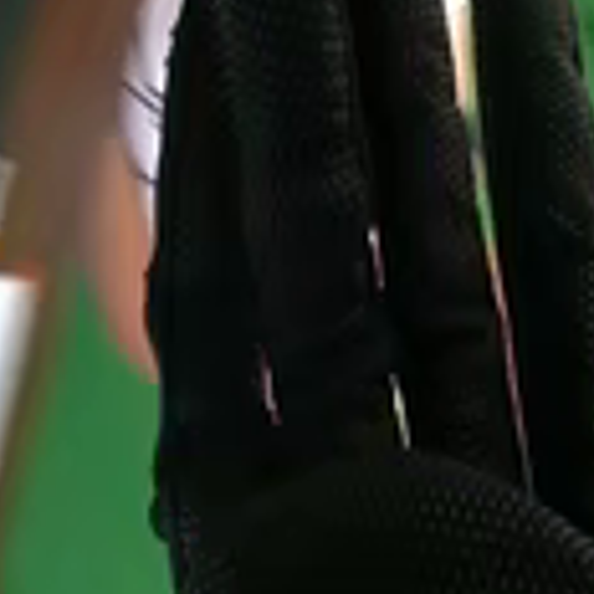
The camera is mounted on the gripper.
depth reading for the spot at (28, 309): 47 centimeters
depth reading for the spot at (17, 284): 45 centimeters
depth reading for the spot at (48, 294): 50 centimeters
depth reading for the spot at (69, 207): 49 centimeters
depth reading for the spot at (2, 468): 51 centimeters
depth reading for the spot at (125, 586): 129 centimeters
